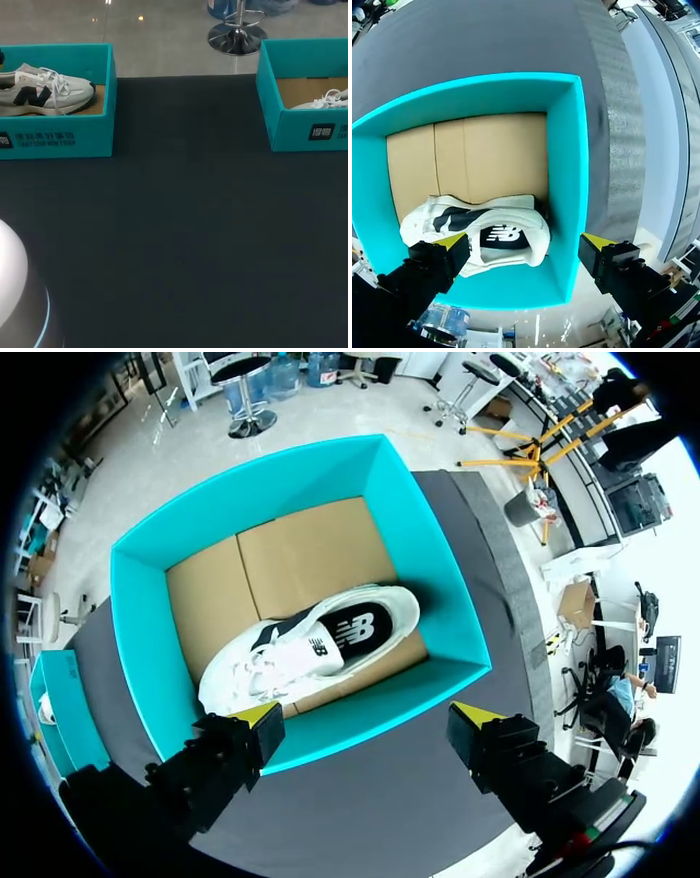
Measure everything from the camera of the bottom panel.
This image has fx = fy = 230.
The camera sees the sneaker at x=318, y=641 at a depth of 8.9 inches.
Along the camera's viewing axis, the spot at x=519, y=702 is 15.3 inches out.
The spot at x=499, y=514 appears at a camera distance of 16.1 inches.
